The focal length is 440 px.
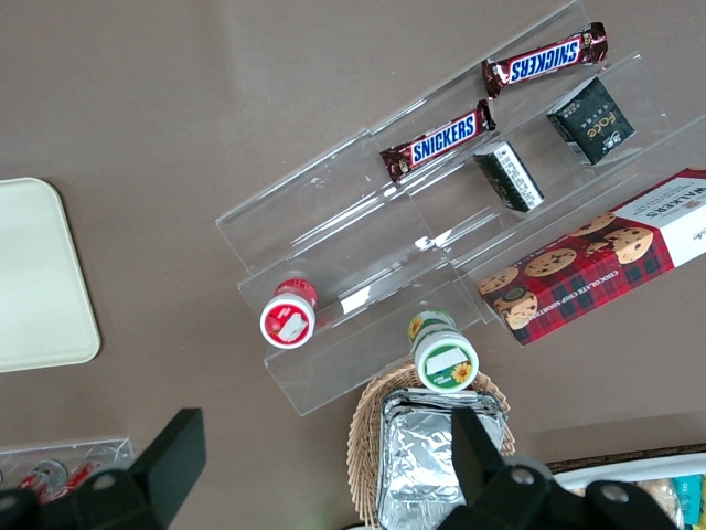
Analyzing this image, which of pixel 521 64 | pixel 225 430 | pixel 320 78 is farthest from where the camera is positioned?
pixel 225 430

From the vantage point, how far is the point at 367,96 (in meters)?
0.541

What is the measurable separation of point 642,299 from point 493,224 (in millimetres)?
235

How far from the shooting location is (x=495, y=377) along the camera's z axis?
2.066ft

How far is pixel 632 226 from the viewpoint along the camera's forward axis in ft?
1.325

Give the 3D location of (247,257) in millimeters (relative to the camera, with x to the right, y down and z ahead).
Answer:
(-148, -5, 578)

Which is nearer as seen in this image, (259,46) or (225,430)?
(259,46)

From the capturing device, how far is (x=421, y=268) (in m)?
0.574

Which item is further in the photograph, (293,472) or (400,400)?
(293,472)

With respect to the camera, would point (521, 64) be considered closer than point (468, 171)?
Yes

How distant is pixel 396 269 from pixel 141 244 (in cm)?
33.7

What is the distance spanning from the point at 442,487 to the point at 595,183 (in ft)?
1.441

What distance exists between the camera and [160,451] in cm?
11.6

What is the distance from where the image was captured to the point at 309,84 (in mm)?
537

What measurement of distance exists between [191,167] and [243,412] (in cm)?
35.3

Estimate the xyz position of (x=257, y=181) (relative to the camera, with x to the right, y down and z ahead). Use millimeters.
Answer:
(-131, -103, 560)

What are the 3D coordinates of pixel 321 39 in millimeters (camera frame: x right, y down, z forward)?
(-46, -266, 525)

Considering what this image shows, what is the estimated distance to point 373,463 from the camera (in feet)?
2.066

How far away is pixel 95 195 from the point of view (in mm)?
563

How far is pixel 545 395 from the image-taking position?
25.16 inches

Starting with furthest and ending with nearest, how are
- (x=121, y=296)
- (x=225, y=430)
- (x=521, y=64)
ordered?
1. (x=225, y=430)
2. (x=121, y=296)
3. (x=521, y=64)

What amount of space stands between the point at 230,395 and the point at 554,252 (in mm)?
474

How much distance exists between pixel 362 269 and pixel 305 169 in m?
0.150
